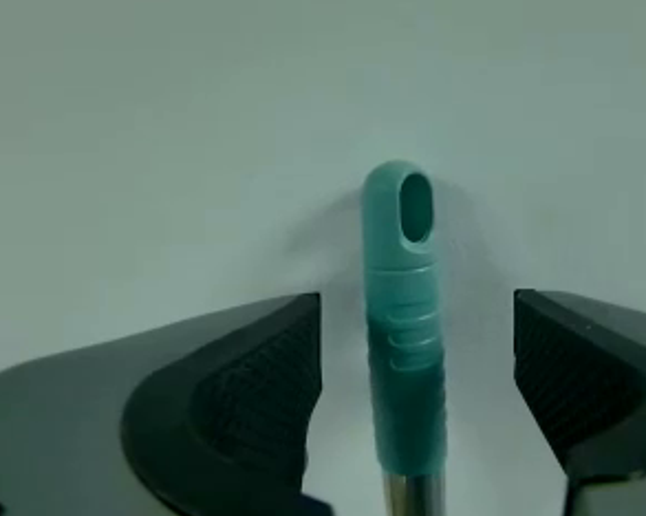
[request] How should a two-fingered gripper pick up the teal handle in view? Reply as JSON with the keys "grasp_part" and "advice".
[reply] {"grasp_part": "the teal grip below the hole", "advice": "Centre the handle between the fingers, then close them evenly on its two sides and hold firmly so it doesn't slip or twist."}
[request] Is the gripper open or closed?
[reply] Open
[request] please estimate depth for the spot at column 631, row 135
(in millimetres)
[reply] Maybe 89 millimeters.
[request] Kindly provide the distance between the spot at column 444, row 144 and the spot near column 400, row 303. (in millimetres)
[reply] About 55 millimeters.
[request] The spot at column 428, row 162 closer than 71 millimeters to the lens? Write 1 for yes and 0 for no.
[reply] 0
[request] Estimate the camera's range to the spot near column 400, row 303. (in millimetres)
[reply] Approximately 95 millimeters.
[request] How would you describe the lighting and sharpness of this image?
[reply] Dim lighting, slightly soft focus
